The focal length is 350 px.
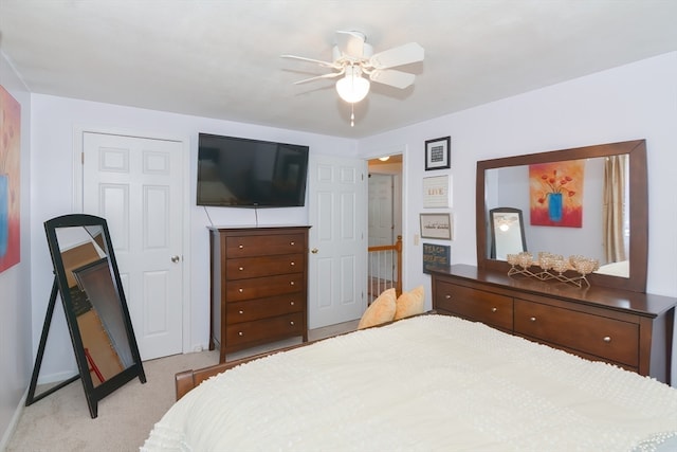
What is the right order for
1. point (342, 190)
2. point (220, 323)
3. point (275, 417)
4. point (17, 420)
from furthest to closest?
point (342, 190) > point (220, 323) > point (17, 420) > point (275, 417)

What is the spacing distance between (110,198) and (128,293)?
2.86 ft

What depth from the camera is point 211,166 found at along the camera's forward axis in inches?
129

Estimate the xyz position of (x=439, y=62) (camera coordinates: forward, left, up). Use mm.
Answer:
(2160, -632, 1020)

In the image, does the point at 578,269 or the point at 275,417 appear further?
the point at 578,269

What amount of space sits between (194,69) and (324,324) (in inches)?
118

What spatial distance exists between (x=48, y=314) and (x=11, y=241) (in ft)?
2.22

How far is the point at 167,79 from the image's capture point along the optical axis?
2441 mm

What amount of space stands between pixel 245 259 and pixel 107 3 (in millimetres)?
2139

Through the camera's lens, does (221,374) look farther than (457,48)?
No

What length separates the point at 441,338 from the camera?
69.0 inches

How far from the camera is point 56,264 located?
2.40 meters

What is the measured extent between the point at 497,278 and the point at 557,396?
1.47m

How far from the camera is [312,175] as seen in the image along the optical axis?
13.2ft

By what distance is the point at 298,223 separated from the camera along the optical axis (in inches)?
161

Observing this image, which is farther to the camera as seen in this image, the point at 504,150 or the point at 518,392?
the point at 504,150

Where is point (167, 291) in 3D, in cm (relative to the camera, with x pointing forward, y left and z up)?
(334, 165, -63)

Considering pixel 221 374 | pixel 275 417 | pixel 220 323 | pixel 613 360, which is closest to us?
pixel 275 417

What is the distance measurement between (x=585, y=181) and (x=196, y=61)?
2699 millimetres

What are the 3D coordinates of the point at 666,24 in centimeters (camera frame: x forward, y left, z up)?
(171, -163, 100)

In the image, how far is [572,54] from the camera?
6.70 feet

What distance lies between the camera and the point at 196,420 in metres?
1.20

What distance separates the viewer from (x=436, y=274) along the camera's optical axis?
2.92m
